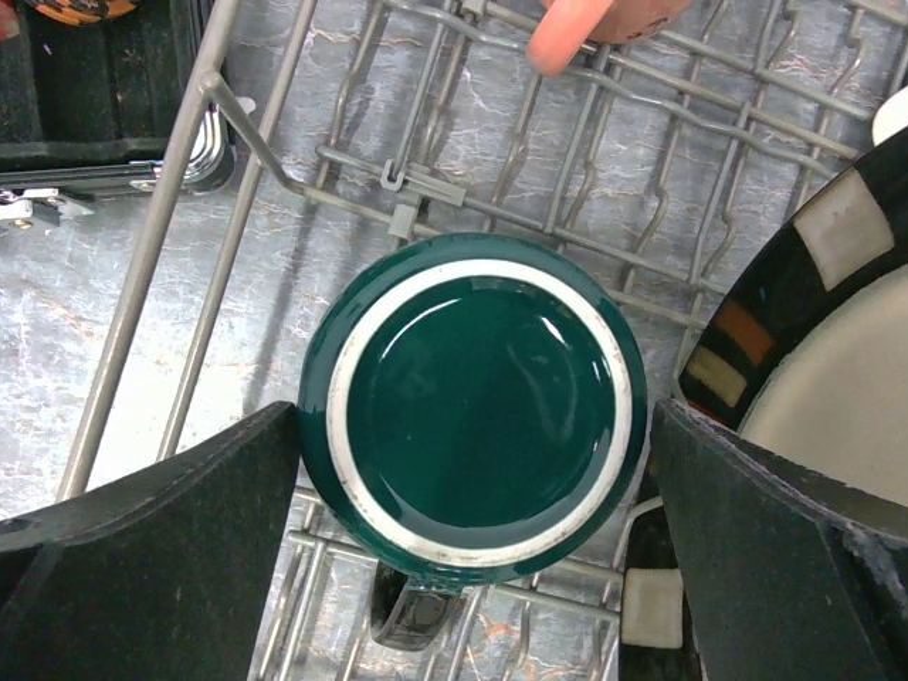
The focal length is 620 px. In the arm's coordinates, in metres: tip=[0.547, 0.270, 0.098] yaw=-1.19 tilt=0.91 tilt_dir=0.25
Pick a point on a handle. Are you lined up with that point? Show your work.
Handle: pixel (412, 609)
Spot straight below the gripper: (475, 411)
Error right in the picture ≈ -0.014 m
Error up in the picture ≈ -0.065 m
Picture right, in the arm's axes = (cos(yaw), sin(yaw)) = (cos(-1.19), sin(-1.19)) = (0.372, -0.928)
Picture up, in the arm's axes = (-sin(yaw), cos(yaw)) = (0.928, 0.372)
Move = error right × picture right + error up × picture up = -0.014 × (0.372, -0.928) + (-0.065) × (0.928, 0.372) = (-0.066, -0.011) m
New position = tip + move = (0.547, 0.270) + (-0.066, -0.011) = (0.481, 0.259) m
Distance to move = √((-0.066)² + (-0.011)²) = 0.067 m
Lined up (within 0.02 m)? 0.067 ≥ 0.02, so no
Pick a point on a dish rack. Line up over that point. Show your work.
Dish rack: pixel (758, 84)
Spot straight below the gripper: (475, 411)
Error right in the picture ≈ 0.124 m
Error up in the picture ≈ 0.119 m
Picture right, in the arm's axes = (cos(yaw), sin(yaw)) = (cos(-1.19), sin(-1.19)) = (0.372, -0.928)
Picture up, in the arm's axes = (-sin(yaw), cos(yaw)) = (0.928, 0.372)
Move = error right × picture right + error up × picture up = 0.124 × (0.372, -0.928) + 0.119 × (0.928, 0.372) = (0.157, -0.071) m
New position = tip + move = (0.547, 0.270) + (0.157, -0.071) = (0.704, 0.199) m
Distance to move = √(0.157² + (-0.071)²) = 0.172 m
Lined up already (within 0.02 m)? 0.172 ≥ 0.02, so no
